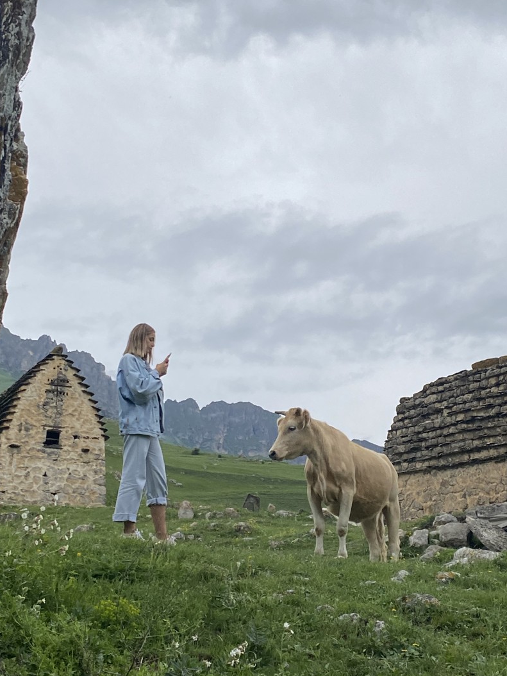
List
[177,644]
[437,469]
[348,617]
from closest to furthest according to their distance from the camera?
[177,644], [348,617], [437,469]

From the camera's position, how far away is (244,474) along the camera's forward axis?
5289 centimetres

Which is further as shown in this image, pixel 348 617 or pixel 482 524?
pixel 482 524

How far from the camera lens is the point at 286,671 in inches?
217

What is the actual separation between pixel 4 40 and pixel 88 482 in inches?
993

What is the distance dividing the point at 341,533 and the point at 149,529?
244 inches

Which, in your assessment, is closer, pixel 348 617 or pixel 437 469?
pixel 348 617

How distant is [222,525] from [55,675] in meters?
13.6

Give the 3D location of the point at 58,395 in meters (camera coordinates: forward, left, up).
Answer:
(28.78, 8.03, -2.38)

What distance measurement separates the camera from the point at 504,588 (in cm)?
911

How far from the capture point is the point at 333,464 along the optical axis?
42.4ft

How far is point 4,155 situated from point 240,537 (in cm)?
1297

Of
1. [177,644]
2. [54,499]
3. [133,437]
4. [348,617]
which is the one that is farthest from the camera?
[54,499]

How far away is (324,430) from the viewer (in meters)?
13.3

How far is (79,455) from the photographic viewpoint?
1111 inches

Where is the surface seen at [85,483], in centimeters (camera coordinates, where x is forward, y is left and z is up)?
(2791, 676, -589)

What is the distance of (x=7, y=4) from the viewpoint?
459 centimetres

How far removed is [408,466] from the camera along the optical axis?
23.0 m

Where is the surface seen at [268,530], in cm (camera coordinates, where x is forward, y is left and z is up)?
(1767, -38, -498)

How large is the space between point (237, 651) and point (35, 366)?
25.7 meters

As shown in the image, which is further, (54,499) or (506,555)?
(54,499)

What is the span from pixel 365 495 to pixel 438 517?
15.8 feet

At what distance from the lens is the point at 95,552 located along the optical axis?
764 centimetres
